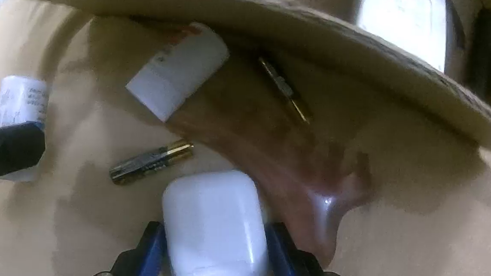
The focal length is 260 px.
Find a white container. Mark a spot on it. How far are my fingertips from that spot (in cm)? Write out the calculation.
Where the fingertips would meet: at (219, 234), depth ≈ 12.9 cm
White container: at (212, 212), depth ≈ 10.4 cm
Ahead = object depth − fingertip depth = 10.4 − 12.9 = -2.5 cm
Right of the fingertips ≈ -0.3 cm
Down from the fingertips ≈ -1.6 cm
Distance = √(ahead² + right² + down²) = √((-2.5)² + (-0.3)² + (-1.6)²) = 3.0 cm
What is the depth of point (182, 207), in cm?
10.5
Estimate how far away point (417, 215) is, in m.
0.10
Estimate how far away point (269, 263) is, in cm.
10.1
